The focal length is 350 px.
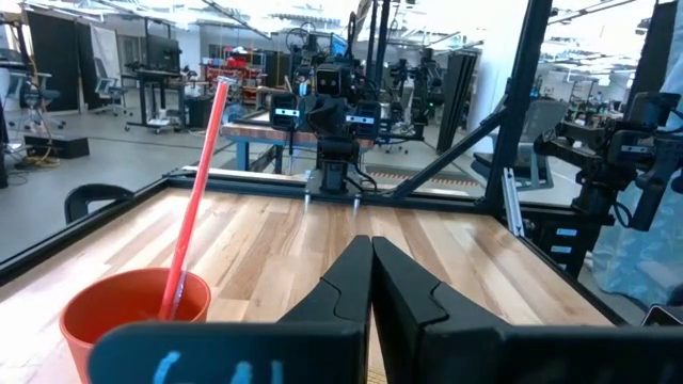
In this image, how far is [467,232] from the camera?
27.28 inches

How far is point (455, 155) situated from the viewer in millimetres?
757

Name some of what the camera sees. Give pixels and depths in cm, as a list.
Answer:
- red straw (196,203): 26.2 cm

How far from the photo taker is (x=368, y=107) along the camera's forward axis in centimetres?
58.2

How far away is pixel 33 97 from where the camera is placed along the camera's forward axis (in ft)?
13.261

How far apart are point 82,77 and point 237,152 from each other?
4191 mm

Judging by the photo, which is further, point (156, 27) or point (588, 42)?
point (156, 27)

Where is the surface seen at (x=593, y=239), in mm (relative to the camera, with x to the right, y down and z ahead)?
(600, 105, 821)

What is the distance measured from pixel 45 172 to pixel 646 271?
17.926 ft

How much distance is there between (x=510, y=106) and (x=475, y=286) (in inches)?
16.85

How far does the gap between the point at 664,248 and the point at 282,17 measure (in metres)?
4.724

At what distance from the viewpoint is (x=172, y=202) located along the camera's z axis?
0.688 metres

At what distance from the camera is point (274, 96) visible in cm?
61.1

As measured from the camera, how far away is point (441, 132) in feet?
14.102

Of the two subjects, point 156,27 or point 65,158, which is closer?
point 65,158

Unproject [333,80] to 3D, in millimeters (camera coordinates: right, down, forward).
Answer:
(-18, -196, 586)

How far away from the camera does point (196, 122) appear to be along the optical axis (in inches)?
210.86

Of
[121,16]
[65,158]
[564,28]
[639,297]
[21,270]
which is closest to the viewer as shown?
[21,270]
